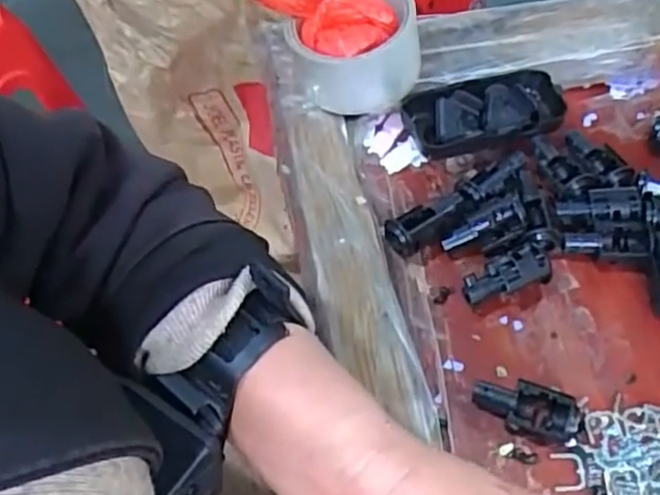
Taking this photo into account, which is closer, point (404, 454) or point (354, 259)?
point (404, 454)

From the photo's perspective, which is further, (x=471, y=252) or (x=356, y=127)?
(x=356, y=127)

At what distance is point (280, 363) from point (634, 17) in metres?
0.40

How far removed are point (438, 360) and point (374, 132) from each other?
17.6cm

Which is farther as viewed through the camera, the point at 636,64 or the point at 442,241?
the point at 636,64

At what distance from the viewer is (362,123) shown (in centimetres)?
47.1

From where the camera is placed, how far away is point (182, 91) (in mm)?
926

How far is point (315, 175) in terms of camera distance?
440 millimetres

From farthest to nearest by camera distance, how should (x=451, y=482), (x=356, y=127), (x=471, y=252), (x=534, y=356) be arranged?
(x=356, y=127) > (x=471, y=252) > (x=534, y=356) > (x=451, y=482)

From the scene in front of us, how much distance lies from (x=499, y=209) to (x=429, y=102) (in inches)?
4.02

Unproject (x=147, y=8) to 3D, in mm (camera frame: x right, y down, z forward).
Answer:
(-204, -271, 775)

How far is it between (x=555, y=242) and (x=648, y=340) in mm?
77

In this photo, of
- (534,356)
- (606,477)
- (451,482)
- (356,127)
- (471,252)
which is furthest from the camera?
(356,127)

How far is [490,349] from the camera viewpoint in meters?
0.38

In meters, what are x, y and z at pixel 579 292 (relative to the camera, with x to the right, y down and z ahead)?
(0.152, 0.027, 0.399)

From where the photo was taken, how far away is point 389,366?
36.5 cm

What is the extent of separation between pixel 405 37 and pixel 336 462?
290 millimetres

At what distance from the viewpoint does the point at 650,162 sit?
465mm

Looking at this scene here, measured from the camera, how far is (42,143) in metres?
0.28

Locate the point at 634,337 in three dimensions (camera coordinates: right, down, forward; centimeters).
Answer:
(17.9, 5.2, 38.5)

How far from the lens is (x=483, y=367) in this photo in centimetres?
37.6

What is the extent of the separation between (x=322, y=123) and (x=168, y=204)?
191 millimetres

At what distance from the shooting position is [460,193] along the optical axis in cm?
41.9
